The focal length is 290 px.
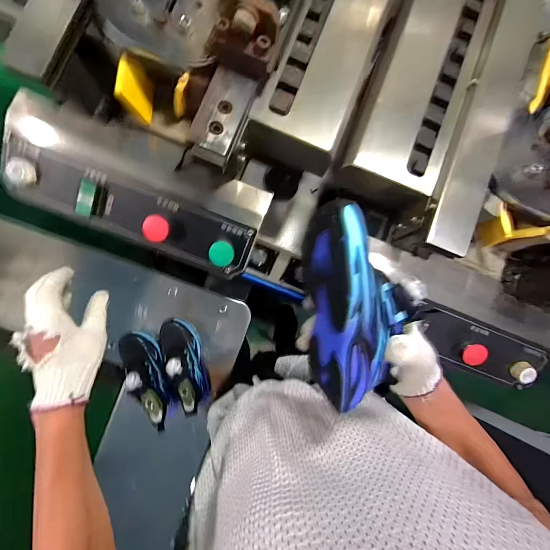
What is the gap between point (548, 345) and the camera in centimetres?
51.5

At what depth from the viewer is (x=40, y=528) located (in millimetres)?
307

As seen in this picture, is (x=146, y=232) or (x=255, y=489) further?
(x=146, y=232)

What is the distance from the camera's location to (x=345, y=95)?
0.41m

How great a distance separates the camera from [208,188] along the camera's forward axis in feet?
1.54

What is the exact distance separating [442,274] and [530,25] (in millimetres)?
373

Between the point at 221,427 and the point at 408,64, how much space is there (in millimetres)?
629

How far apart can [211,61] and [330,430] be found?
512 mm

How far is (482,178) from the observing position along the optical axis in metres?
0.41

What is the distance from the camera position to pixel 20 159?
18.05 inches

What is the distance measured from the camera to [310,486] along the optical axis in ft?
0.97

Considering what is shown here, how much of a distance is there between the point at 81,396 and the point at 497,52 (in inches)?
28.48

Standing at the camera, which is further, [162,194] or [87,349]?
[162,194]

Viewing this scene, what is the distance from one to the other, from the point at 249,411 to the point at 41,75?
530mm

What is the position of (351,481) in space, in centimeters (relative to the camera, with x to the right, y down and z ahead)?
(7.5, 20.4, 29.1)

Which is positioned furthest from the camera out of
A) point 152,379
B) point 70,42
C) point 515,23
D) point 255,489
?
point 152,379

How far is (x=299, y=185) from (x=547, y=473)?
1.23m

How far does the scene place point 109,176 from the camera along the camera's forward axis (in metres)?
0.46

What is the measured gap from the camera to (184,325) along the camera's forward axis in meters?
0.70

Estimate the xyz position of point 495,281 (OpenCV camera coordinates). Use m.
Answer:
(0.377, 0.011, 0.503)

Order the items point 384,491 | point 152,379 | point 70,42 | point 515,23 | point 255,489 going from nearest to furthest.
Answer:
1. point 384,491
2. point 255,489
3. point 70,42
4. point 515,23
5. point 152,379

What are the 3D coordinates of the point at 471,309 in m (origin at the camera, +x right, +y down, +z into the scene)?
(0.347, 0.062, 0.520)

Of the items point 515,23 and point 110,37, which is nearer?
point 110,37
